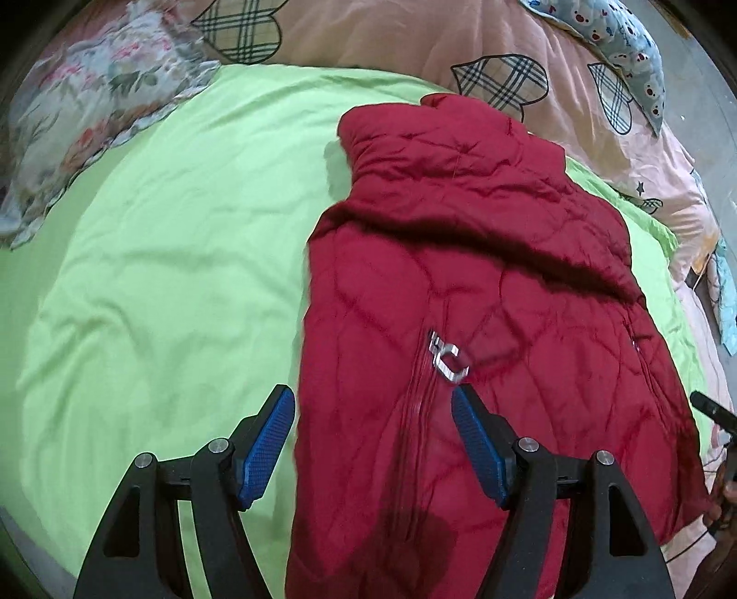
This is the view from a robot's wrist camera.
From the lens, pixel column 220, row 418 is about fifteen centimetres away.
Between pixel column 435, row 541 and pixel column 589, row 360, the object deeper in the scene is pixel column 589, row 360.
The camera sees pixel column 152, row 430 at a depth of thirteen centimetres.
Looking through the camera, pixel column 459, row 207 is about twenty-two centimetres away.
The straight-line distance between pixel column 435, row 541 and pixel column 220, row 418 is fifteen centimetres.
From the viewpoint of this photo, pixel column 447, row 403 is sixteen centimetres away.
